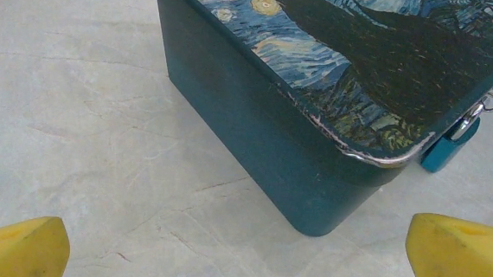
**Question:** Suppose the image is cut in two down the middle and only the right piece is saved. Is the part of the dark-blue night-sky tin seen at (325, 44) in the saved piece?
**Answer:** yes

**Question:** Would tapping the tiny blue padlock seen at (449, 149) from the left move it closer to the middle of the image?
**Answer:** no

